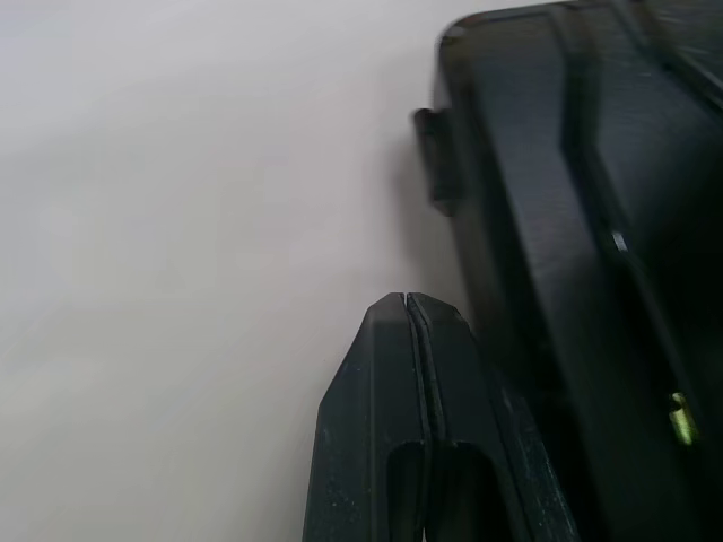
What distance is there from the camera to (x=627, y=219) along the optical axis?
0.076 metres

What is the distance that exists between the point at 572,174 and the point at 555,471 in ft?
0.170

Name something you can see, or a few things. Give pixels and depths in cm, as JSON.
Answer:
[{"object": "small black latch", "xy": [430, 157], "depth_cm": 10.6}]

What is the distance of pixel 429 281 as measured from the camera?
4.25 inches

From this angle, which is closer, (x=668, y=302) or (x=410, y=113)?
(x=668, y=302)

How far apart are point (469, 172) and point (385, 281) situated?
3.3cm

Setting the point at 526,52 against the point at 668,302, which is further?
the point at 526,52

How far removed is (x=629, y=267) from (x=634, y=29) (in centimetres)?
6.0

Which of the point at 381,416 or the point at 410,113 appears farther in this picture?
the point at 410,113

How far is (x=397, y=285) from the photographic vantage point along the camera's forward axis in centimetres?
10.8

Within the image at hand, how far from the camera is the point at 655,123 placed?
0.086m

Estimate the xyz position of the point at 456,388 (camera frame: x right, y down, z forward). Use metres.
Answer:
(0.014, 0.017, 0.065)

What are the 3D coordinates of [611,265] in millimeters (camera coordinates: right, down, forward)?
(41, -1, 72)

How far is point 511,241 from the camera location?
0.258 feet

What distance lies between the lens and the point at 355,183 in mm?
120

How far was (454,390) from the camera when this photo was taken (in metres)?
0.065

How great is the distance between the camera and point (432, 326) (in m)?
0.076
